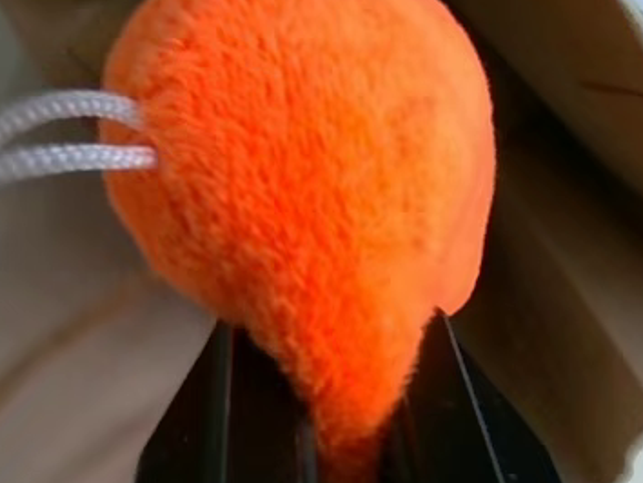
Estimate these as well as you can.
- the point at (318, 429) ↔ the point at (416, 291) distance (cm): 1.6
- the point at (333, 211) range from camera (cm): 6.6
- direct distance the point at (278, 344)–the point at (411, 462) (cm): 1.5
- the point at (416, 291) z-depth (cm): 6.9
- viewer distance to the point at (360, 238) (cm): 6.7
